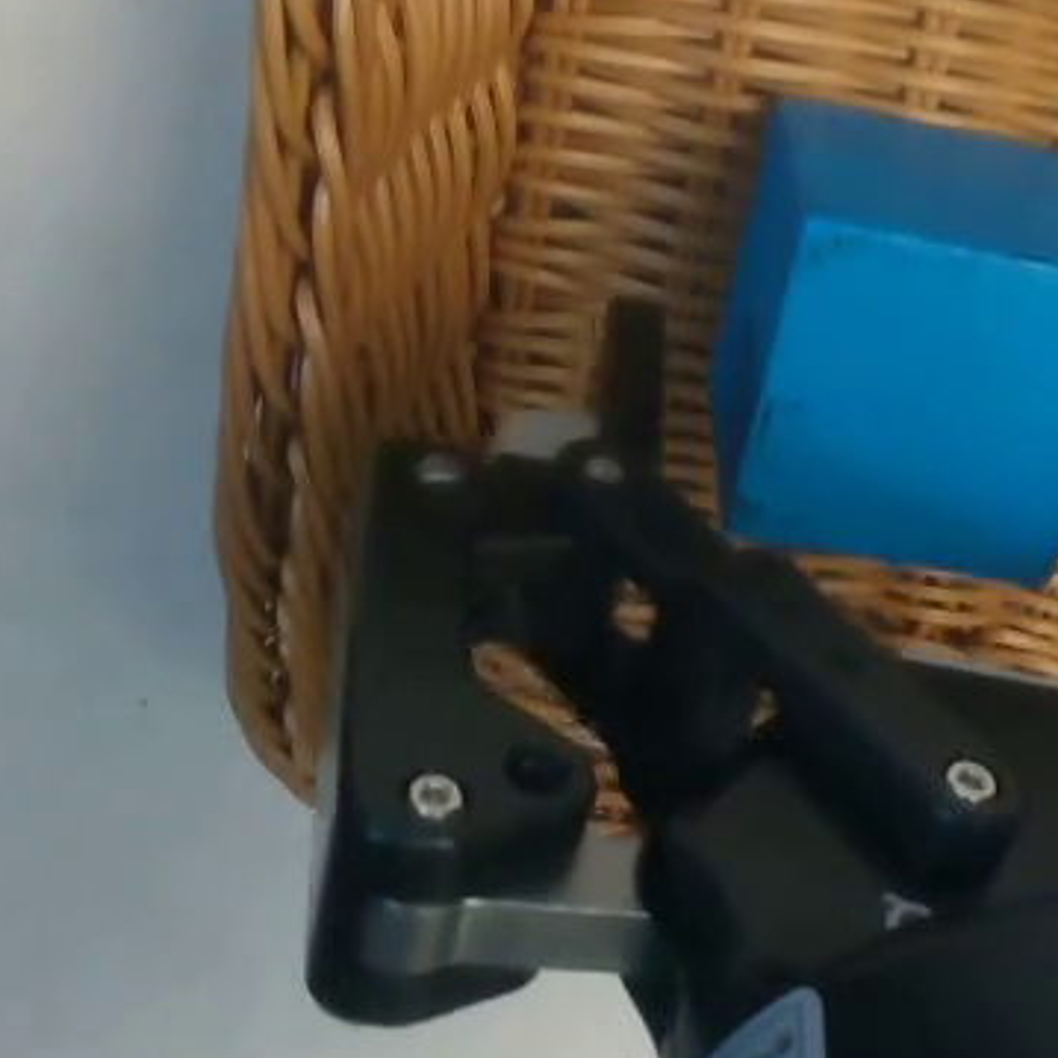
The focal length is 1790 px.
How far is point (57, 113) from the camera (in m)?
0.287
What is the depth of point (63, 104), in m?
0.286
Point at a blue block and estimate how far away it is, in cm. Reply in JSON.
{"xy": [947, 299], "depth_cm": 23.4}
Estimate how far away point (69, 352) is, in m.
0.312
